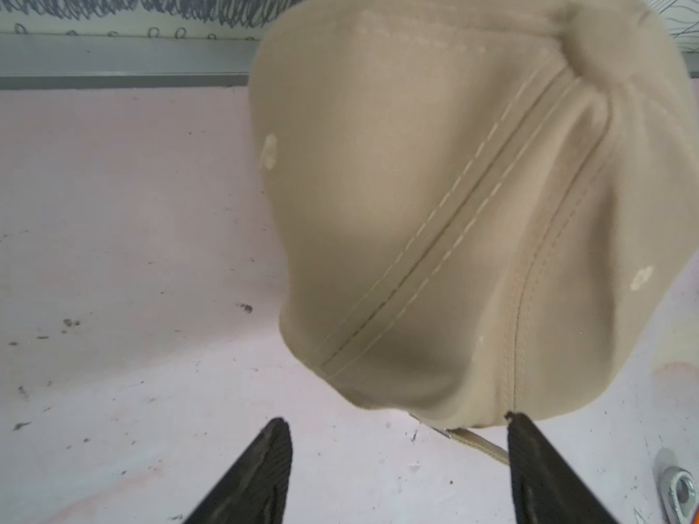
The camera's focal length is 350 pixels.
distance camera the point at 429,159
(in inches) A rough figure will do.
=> 3 in.
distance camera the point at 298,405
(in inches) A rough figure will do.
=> 6 in.
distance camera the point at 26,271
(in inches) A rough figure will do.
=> 6 in.
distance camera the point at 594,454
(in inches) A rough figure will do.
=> 7 in.
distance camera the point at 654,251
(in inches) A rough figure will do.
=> 4 in.
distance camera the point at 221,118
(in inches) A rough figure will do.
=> 7 in.
